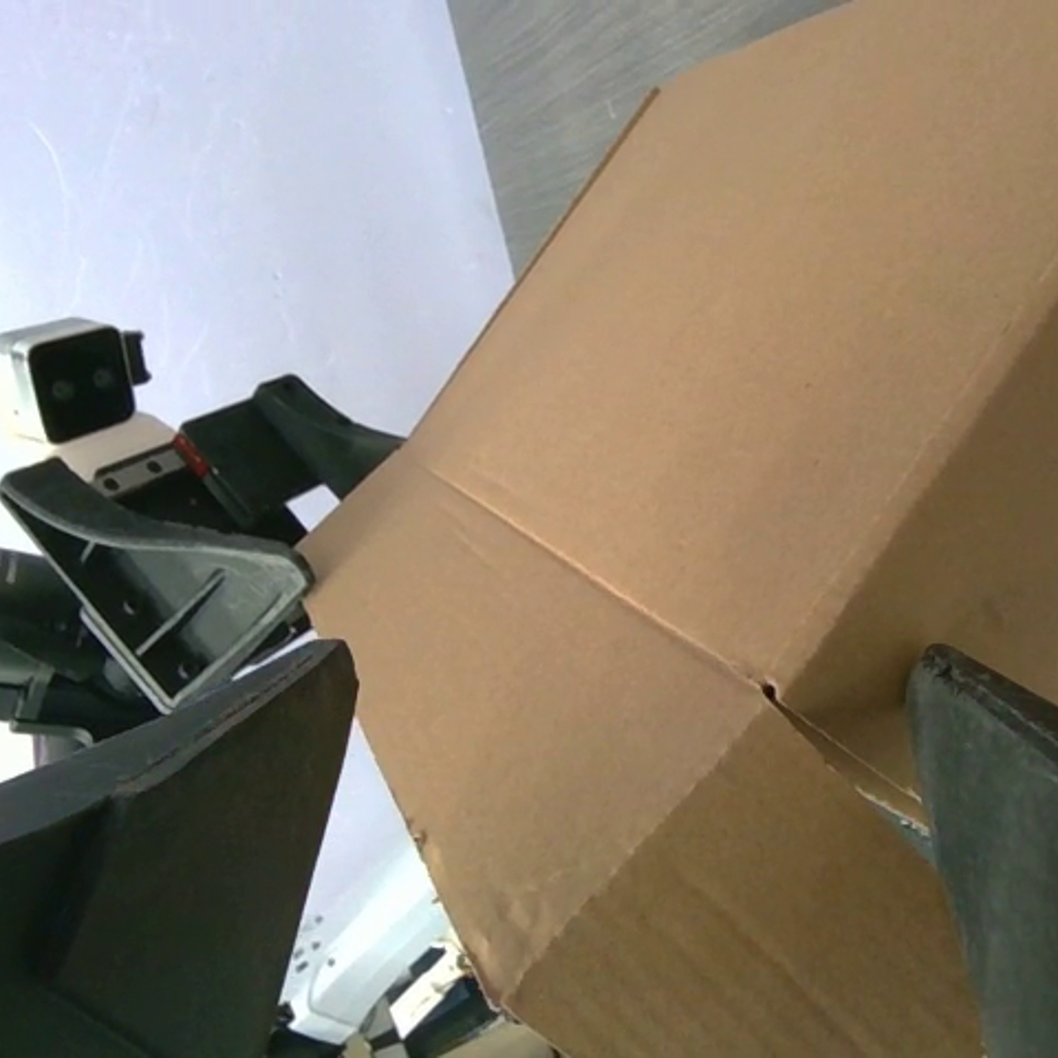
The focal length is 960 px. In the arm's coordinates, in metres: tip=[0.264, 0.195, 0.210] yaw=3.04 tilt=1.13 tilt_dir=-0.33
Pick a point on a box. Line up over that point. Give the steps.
Box: at (849, 413)
Where the gripper would land: (707, 626)
Gap right in the image ≈ -0.014 m (measured parallel to the ground, though from here the point appears right of the landing spot)
Gap up in the image ≈ 0.023 m
Image right, in the arm's axes = (cos(yaw), sin(yaw)) = (cos(3.04), sin(3.04)) = (-0.995, 0.101)
Image up, in the arm's axes = (-sin(yaw), cos(yaw)) = (-0.101, -0.995)
Move = gap right · image right + gap up · image up = -0.014 · (-0.995, 0.101) + 0.023 · (-0.101, -0.995) = (0.012, -0.024) m
Target = tip + move = (0.264, 0.195) + (0.012, -0.024) = (0.276, 0.171) m
Length of the move = √(0.012² + (-0.024)²) = 0.027 m
Lined up already (within 0.02 m)? 0.027 ≥ 0.02, so no
